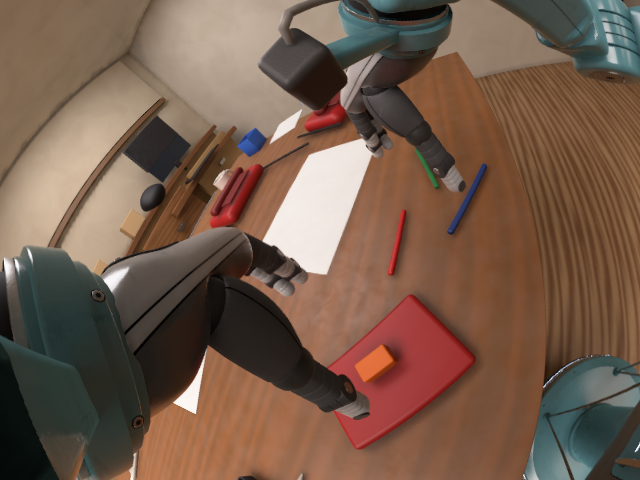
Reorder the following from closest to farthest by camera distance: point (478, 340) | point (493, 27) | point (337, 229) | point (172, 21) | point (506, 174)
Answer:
point (478, 340) < point (506, 174) < point (337, 229) < point (493, 27) < point (172, 21)

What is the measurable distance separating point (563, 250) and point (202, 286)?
126.8cm

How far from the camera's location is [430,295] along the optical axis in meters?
0.324

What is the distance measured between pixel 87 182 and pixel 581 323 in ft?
12.229

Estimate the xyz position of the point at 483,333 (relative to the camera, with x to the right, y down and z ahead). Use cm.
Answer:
(20.6, 11.8, 24.7)

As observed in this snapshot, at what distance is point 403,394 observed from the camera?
253mm

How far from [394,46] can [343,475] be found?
1.487ft

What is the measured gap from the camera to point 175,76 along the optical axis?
2.317 m

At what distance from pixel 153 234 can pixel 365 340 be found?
7.492 ft

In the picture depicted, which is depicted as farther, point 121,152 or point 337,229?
point 121,152

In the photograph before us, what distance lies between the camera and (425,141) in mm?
161

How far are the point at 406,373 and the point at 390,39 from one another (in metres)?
0.329

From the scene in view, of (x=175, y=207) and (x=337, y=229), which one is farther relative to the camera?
(x=175, y=207)

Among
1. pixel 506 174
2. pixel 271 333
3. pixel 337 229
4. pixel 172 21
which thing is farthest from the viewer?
pixel 172 21

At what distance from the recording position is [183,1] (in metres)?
1.399

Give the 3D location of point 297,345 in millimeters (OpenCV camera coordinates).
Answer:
(-9, 43, 93)

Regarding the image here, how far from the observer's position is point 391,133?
596mm

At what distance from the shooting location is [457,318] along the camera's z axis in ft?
0.921

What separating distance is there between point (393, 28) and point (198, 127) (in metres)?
3.572

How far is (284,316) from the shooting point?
3.68 inches

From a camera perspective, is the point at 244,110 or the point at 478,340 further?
the point at 244,110

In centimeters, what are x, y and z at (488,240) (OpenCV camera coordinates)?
(24.8, 0.1, 30.4)

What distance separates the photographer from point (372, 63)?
118 mm
